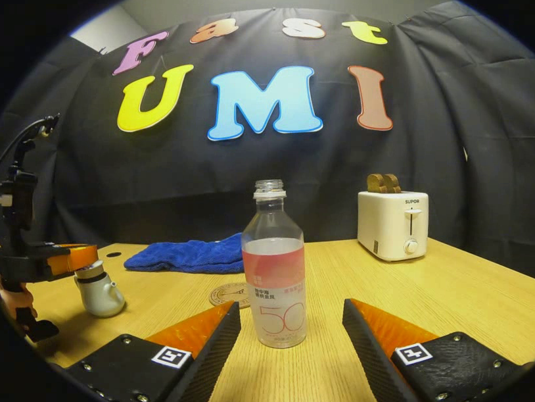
> Asked which side of the toaster the bottle at pixel column 271, row 236 is on, which answer would be a lie, right or left?
right
> If a torch held at the camera lights two identical objects, which ends up lit more weakly, the bottle at pixel column 271, row 236 or the toaster?
the toaster
> If I put my fingers on the right side of the bottle at pixel column 271, row 236, from the camera's view, are they between the bottle at pixel column 271, row 236 and the toaster?
yes
> If the camera may only move in a straight line, which of the toaster or the bottle at pixel column 271, row 236 is the shorter trip to bump?
the bottle
